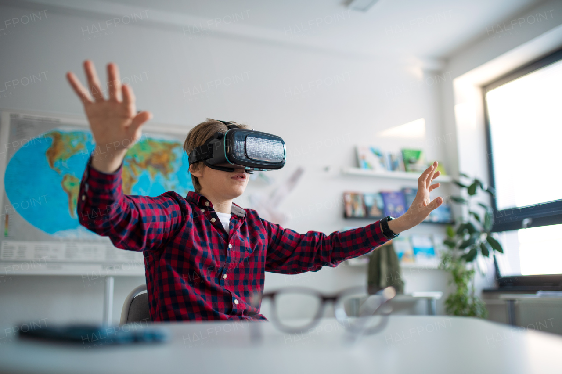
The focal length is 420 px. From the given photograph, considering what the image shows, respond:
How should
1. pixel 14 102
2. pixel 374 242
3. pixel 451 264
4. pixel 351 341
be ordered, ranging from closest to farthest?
pixel 351 341
pixel 374 242
pixel 14 102
pixel 451 264

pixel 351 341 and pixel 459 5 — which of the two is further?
pixel 459 5

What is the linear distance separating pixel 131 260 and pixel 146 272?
72.9 inches

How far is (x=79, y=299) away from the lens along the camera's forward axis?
10.3ft

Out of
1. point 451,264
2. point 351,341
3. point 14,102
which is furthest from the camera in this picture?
point 451,264

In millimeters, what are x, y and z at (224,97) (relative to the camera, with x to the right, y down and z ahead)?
(-518, -825, 3840)

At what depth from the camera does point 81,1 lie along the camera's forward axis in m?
3.46

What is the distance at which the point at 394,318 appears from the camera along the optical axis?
3.76 ft

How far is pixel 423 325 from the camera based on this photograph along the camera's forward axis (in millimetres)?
939

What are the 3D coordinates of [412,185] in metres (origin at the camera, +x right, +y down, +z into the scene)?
(1.38, -0.01, 4.39)

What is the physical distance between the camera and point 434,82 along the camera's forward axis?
4.79m

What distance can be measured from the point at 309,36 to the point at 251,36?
0.58 m

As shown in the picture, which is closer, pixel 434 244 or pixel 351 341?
pixel 351 341

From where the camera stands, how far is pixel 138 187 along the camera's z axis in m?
3.25

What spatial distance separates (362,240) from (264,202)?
2.27 metres

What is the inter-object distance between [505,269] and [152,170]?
3.56 metres

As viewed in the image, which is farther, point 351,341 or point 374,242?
point 374,242

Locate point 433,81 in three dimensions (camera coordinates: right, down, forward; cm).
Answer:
(174, -121, 478)

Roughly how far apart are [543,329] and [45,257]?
388cm

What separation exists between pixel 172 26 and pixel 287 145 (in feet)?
4.86

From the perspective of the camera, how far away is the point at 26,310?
3029 millimetres

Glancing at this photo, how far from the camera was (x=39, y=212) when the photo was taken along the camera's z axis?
3.01m

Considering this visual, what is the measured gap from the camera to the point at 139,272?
312 cm
